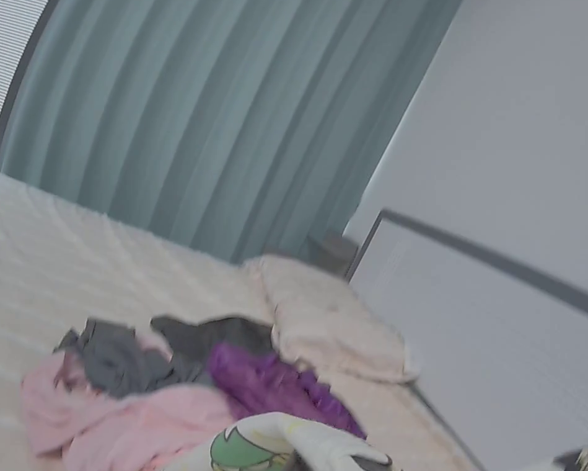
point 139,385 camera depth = 37 cm
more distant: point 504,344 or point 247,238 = Point 247,238
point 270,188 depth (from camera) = 159 cm
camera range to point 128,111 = 132 cm
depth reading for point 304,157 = 161 cm
